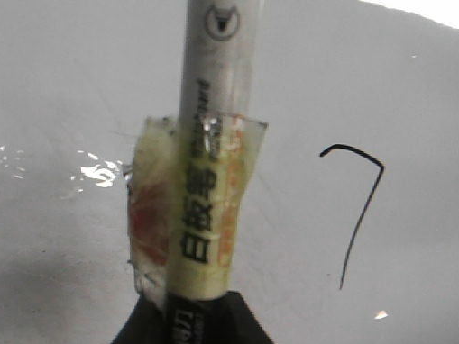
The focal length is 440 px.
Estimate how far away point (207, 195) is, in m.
0.087
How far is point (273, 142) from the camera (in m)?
0.229
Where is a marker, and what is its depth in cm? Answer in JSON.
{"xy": [220, 36], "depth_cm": 8.1}
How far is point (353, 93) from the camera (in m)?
0.248
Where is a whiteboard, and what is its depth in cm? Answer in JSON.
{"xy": [30, 96], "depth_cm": 17.1}
